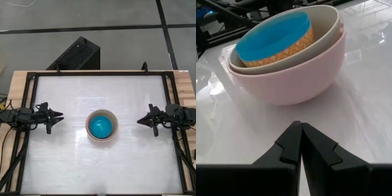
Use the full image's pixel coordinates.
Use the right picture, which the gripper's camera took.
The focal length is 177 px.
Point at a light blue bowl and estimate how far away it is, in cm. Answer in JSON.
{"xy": [272, 32], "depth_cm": 31.9}
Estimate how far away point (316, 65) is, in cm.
20.9
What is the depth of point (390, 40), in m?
0.377
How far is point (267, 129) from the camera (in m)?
0.279
